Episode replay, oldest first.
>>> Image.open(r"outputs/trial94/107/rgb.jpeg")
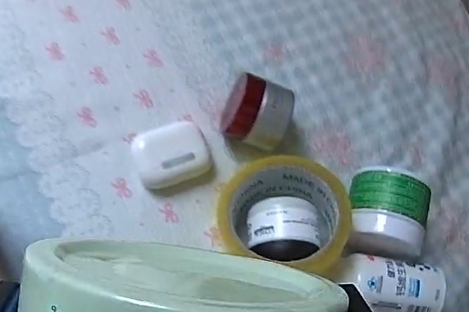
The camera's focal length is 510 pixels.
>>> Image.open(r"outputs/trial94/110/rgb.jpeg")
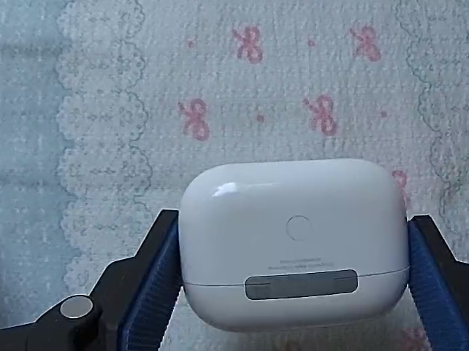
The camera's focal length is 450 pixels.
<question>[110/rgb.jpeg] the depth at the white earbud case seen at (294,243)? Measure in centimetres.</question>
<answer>10.2cm</answer>
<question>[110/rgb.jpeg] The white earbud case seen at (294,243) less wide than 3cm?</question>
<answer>no</answer>
